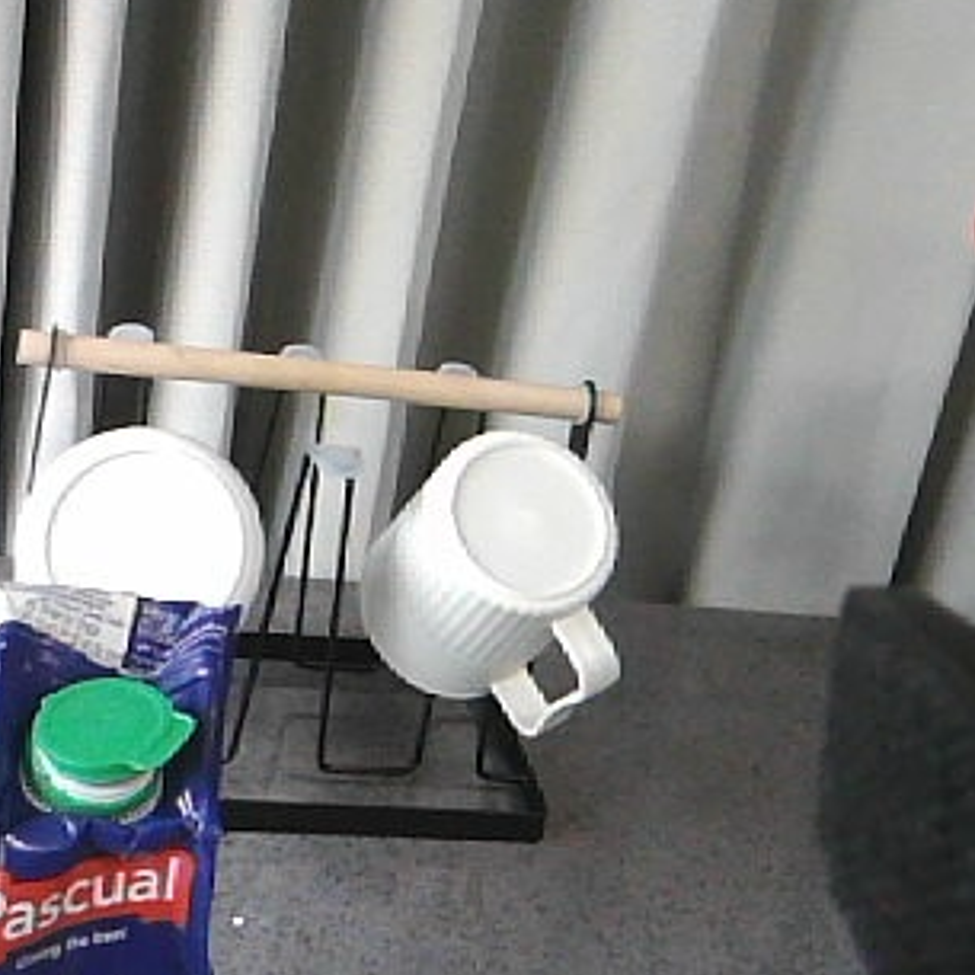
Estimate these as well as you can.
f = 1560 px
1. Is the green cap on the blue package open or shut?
Shut
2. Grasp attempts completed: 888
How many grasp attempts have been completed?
A total of 888 grasp attempts have been completed.
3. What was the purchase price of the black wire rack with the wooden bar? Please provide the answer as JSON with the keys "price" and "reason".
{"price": null, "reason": "The purchase price cannot be determined from the photo."}
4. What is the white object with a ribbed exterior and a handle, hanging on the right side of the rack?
A mug
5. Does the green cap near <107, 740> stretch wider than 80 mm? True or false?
false
